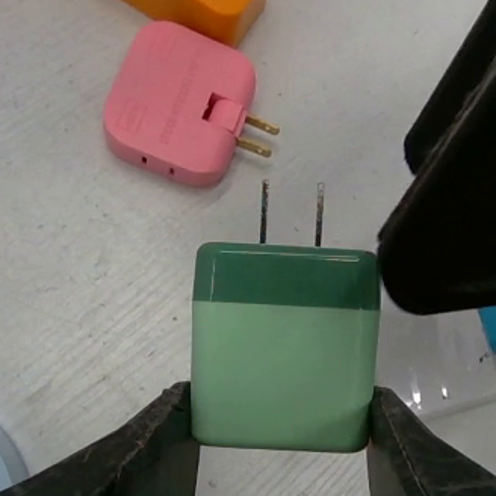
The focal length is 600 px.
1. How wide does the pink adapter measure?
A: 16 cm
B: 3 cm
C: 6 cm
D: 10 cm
C: 6 cm
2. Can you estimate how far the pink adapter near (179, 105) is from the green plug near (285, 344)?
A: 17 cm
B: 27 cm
A: 17 cm
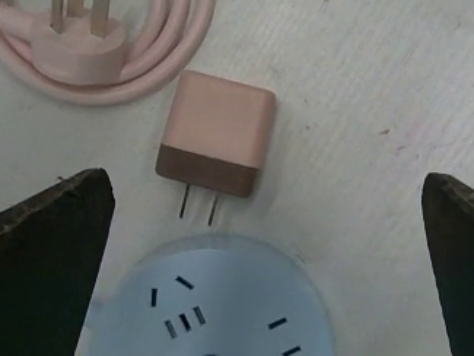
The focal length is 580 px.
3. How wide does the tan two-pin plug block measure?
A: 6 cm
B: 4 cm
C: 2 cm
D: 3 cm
B: 4 cm
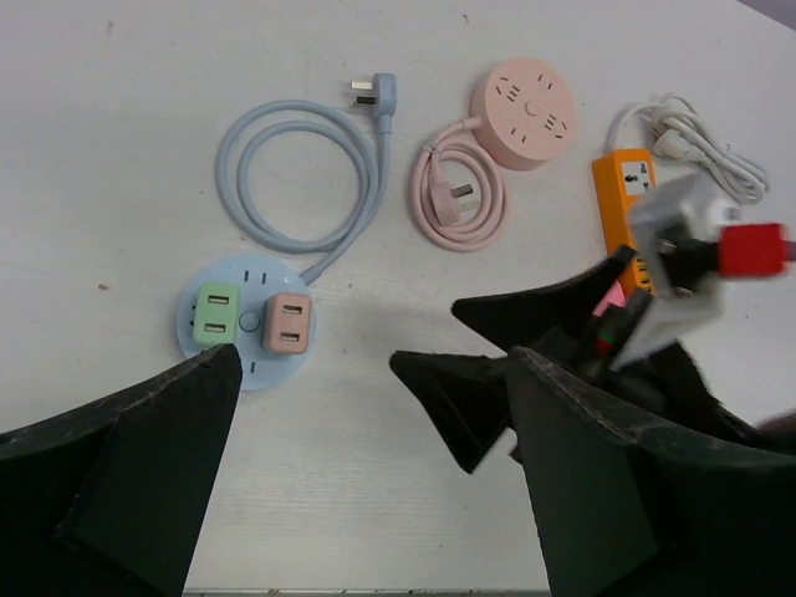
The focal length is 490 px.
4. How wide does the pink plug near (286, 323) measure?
3 cm.
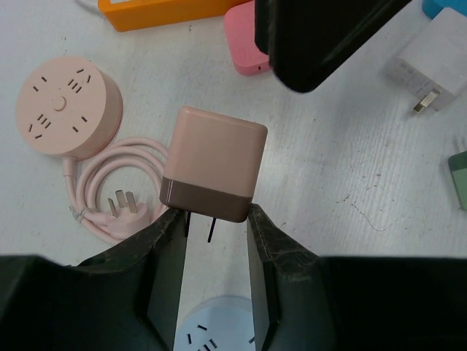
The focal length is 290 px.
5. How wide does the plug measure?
4 cm.
